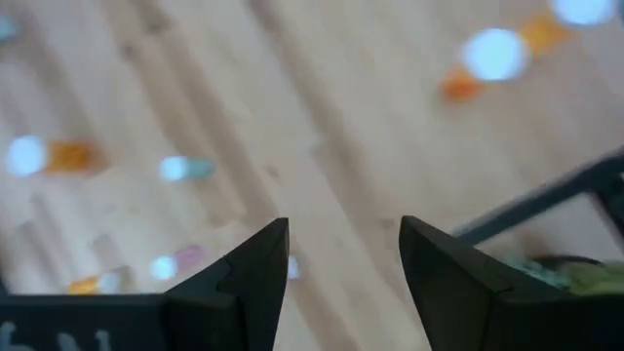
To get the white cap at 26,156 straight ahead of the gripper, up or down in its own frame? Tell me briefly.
The gripper should go down.
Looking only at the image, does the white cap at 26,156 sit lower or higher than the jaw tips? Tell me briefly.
In the image, the white cap at 26,156 appears higher than the jaw tips.
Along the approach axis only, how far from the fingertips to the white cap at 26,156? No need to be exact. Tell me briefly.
Around 10 inches forward.
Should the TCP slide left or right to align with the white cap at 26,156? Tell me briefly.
I'd say left.
